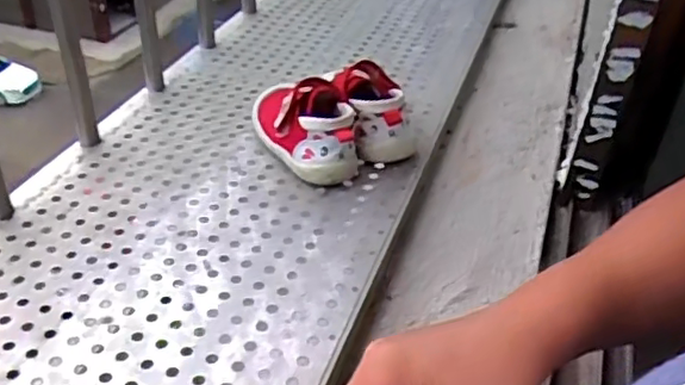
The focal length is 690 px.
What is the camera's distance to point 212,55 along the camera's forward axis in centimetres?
82.3

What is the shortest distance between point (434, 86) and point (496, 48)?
0.663 feet

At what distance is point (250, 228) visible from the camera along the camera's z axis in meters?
0.525

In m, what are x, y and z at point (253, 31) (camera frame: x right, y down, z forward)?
(-0.119, -0.212, 0.916)

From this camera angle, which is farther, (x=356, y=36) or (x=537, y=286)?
(x=356, y=36)

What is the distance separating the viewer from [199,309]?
44.9cm

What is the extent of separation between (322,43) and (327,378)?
58.5 centimetres

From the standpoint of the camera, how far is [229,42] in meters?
0.875

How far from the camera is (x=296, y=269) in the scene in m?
0.485

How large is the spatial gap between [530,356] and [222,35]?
2.177ft

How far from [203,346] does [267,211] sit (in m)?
0.150

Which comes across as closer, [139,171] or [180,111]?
[139,171]

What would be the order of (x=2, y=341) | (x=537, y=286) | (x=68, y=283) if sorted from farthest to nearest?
1. (x=68, y=283)
2. (x=2, y=341)
3. (x=537, y=286)

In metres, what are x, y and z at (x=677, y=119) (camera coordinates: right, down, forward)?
(0.263, -0.057, 0.558)

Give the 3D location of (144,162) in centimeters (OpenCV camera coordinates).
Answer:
(-17.4, -2.6, 59.8)

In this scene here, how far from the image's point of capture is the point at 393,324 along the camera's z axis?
48.2 cm

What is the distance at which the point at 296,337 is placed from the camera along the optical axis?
17.02 inches

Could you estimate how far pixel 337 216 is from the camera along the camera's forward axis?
54.6cm

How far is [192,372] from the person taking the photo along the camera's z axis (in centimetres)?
40.3

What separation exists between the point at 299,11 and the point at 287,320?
0.658 meters

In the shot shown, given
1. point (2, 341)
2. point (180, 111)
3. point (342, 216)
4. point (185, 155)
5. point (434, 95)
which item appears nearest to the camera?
point (2, 341)

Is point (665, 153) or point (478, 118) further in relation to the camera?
point (478, 118)

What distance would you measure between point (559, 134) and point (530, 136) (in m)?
0.031
